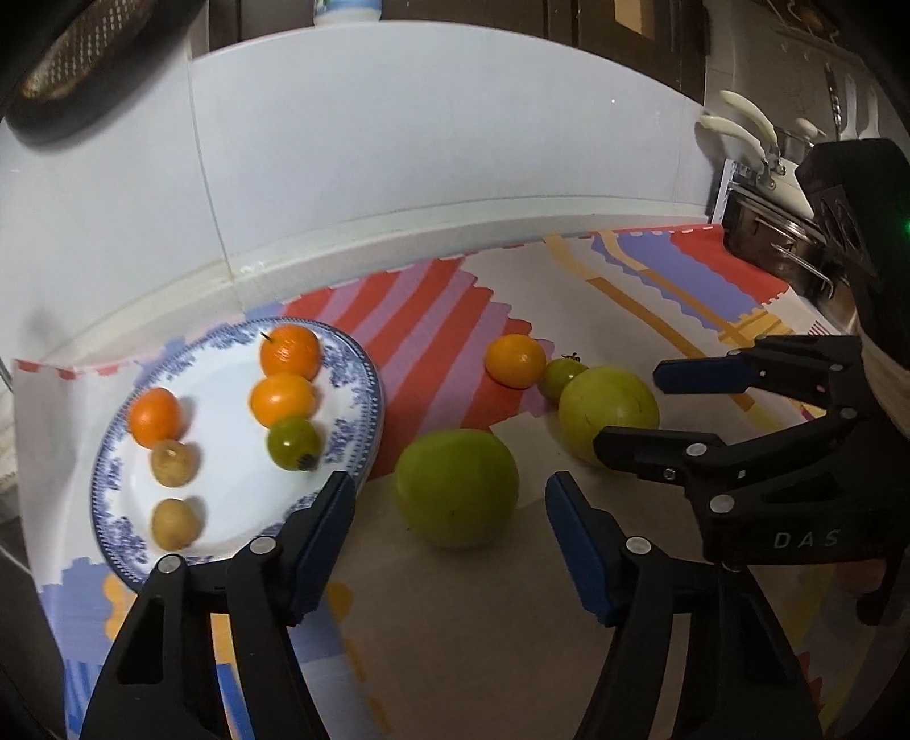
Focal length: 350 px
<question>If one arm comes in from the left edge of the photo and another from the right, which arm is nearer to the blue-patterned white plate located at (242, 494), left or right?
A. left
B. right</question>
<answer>A.</answer>
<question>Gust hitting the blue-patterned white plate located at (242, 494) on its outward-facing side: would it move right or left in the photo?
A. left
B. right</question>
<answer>B.</answer>
